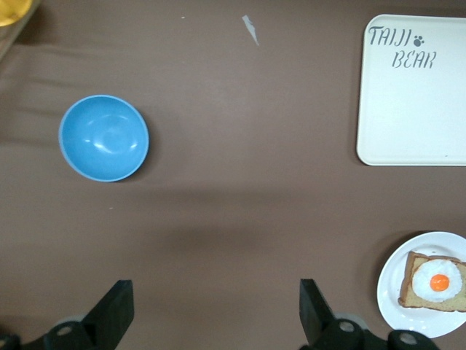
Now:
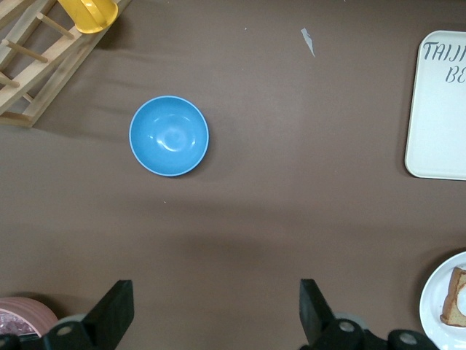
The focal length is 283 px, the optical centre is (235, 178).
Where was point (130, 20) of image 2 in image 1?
[52, 10]
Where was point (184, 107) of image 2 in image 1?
[120, 106]
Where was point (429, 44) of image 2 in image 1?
[375, 29]
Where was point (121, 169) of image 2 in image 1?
[59, 176]
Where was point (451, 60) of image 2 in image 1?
[396, 44]
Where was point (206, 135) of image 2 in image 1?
[146, 136]
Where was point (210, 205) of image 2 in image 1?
[159, 208]
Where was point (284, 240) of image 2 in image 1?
[240, 239]
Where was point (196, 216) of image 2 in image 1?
[146, 220]
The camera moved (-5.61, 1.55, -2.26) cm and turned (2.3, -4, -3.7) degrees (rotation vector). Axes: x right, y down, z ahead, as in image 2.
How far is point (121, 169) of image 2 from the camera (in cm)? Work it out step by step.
In image 1: (59, 176)
Lens distortion: small
Corrected for the turn = (59, 176) rotated by (-2.3, 4, 3.7) degrees = (85, 177)
Parallax in x = 85 − 121 = -36 px
Pixels from centre = 85 − 235 = -150 px
Depth = (focal length × move right − pixels from centre × move ahead) ÷ parallax = (283 × (-5.61) − (-150) × (-2.26)) ÷ (-36) = (-1587.63 − 339) ÷ (-36) = -1926.63 ÷ (-36) = 53.5 cm
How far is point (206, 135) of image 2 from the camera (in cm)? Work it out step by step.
In image 1: (146, 136)
Lens distortion: small
Corrected for the turn = (146, 136) rotated by (-2.3, 4, 3.7) degrees = (170, 143)
Parallax in x = 170 − 206 = -36 px
Pixels from centre = 170 − 235 = -65 px
Depth = (focal length × move right − pixels from centre × move ahead) ÷ parallax = (283 × (-5.61) − (-65) × (-2.26)) ÷ (-36) = (-1587.63 − 146.9) ÷ (-36) = -1734.53 ÷ (-36) = 48.2 cm
